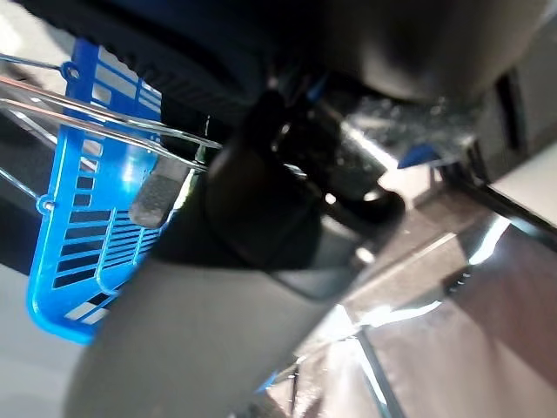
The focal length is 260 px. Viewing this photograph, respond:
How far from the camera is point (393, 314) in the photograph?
77.2 centimetres

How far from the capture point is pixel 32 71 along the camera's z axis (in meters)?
0.40

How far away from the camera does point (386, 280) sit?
68.9 centimetres

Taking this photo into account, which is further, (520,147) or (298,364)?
(298,364)

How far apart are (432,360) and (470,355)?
0.09 meters

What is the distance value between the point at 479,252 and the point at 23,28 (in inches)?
40.27

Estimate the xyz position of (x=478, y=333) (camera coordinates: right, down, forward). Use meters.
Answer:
(0.486, 0.267, 0.655)

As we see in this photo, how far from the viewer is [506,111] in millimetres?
469

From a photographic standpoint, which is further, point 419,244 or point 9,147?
point 419,244

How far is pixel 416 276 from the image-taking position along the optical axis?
69.8cm

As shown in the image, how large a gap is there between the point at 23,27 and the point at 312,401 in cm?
100.1

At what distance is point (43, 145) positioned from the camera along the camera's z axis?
38.3cm

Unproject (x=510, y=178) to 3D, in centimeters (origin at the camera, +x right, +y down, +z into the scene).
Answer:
(48.3, -10.0, 55.6)

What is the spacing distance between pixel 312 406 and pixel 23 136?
0.87 m

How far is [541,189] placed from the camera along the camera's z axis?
0.51m

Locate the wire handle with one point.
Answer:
(114, 117)

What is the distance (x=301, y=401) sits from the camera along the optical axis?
76.2 cm

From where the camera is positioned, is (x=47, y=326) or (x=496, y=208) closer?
(x=47, y=326)
